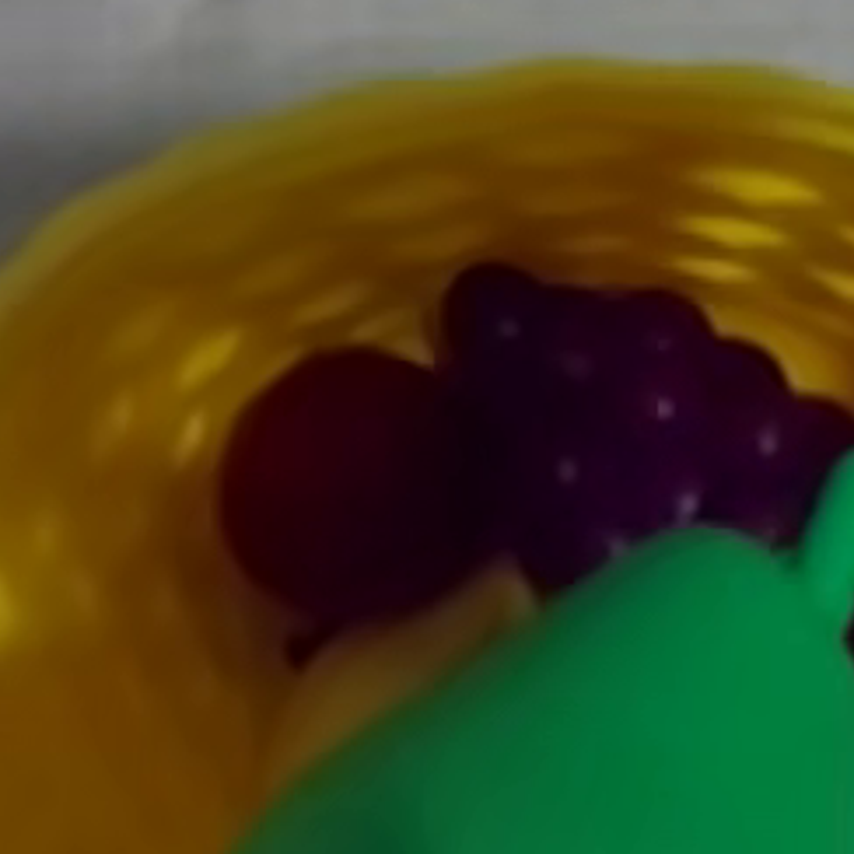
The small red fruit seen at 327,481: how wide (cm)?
4.6cm, roughly.
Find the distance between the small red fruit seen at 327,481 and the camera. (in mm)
243mm, roughly.
